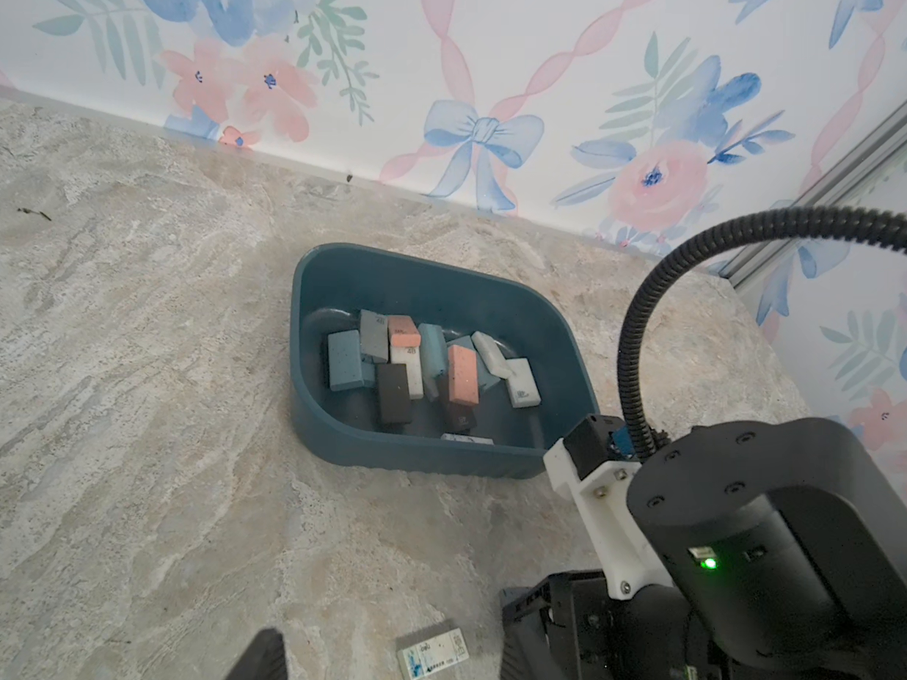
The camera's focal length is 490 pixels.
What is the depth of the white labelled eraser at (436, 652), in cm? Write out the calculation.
Actual size ≈ 4.2 cm
Edge pixels: (402, 668), (464, 641)
Size in the image = √((464 - 402)² + (668 - 641)²) = 68 px
Depth = focal length × actual size / size in the image = 490 × 4.2 / 68 = 30.3 cm
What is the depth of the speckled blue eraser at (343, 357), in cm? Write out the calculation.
Actual size ≈ 4.5 cm
Edge pixels: (341, 332), (347, 389)
Size in the image = √((347 - 341)² + (389 - 332)²) = 57 px
Depth = focal length × actual size / size in the image = 490 × 4.5 / 57 = 38.7 cm
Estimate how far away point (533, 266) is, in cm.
59.0
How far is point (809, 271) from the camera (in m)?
0.72
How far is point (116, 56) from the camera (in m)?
0.46
